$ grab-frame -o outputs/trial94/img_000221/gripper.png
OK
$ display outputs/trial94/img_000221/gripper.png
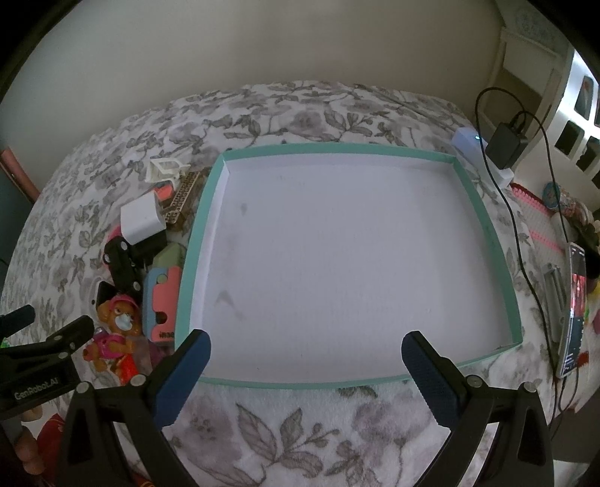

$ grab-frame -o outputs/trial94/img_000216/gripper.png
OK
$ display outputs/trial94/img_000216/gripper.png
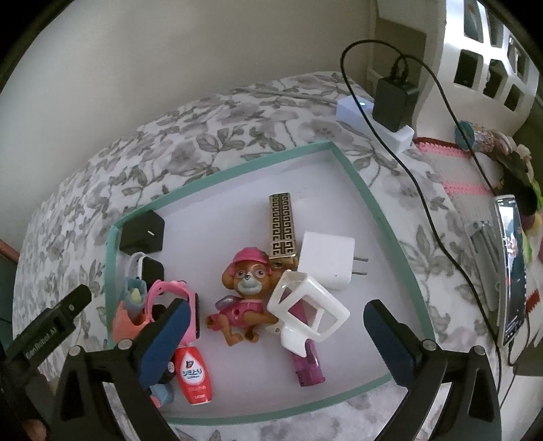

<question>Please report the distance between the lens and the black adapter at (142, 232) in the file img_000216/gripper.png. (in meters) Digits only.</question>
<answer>0.192</answer>
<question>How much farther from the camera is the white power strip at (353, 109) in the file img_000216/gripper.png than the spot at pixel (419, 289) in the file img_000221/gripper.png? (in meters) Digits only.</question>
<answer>0.053</answer>
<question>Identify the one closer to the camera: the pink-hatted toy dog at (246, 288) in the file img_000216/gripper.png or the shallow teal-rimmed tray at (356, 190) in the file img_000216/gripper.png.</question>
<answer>pink-hatted toy dog</answer>
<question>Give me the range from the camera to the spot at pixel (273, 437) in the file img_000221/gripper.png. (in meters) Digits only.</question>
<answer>0.140</answer>
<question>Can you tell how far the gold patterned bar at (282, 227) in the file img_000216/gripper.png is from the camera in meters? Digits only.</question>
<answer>0.168</answer>
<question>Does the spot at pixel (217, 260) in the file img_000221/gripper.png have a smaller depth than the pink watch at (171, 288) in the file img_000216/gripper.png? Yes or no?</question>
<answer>no</answer>
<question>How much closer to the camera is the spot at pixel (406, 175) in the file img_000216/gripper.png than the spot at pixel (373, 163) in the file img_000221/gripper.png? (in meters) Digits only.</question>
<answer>0.035</answer>
